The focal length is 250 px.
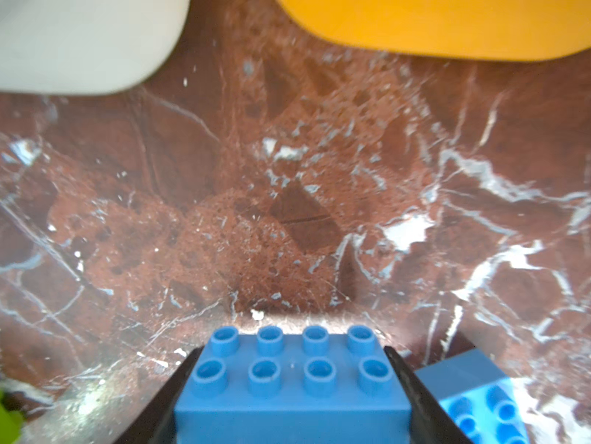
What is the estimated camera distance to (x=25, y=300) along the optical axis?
0.119 m

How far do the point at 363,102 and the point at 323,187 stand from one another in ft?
0.121

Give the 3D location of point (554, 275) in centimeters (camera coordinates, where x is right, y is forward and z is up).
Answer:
(11.8, 11.5, -2.3)

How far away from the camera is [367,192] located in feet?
0.361

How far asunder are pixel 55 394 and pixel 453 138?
0.223m

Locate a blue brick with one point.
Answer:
[291,387]

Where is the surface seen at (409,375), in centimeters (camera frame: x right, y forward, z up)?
(3.5, 7.6, -4.3)

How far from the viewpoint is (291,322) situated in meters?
0.119

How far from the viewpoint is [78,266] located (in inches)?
4.57

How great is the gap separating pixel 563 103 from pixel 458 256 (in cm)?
7.2

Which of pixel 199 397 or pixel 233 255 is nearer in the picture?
pixel 199 397

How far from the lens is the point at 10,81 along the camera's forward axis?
91 mm

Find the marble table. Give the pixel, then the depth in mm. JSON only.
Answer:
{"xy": [286, 192], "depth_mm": 111}

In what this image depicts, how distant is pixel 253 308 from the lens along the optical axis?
0.388 ft

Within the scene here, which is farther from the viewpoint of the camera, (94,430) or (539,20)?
(94,430)

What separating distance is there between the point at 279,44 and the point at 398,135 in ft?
0.200

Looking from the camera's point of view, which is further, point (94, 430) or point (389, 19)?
point (94, 430)

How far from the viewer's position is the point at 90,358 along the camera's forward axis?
123 millimetres

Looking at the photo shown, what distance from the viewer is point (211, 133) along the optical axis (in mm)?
107
